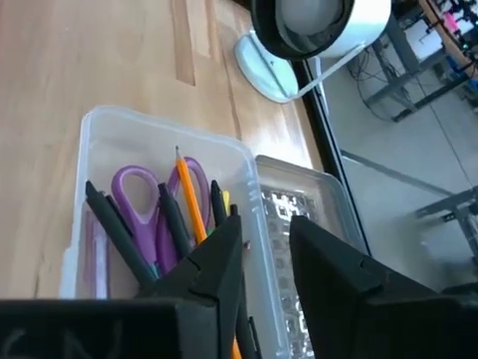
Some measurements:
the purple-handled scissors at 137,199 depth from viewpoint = 23.5 centimetres
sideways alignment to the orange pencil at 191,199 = left: 4.9 centimetres
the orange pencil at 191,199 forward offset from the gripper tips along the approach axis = 12.3 centimetres
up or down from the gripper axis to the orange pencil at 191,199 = down
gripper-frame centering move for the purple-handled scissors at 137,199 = left: 8.7 centimetres; down: 4.2 centimetres
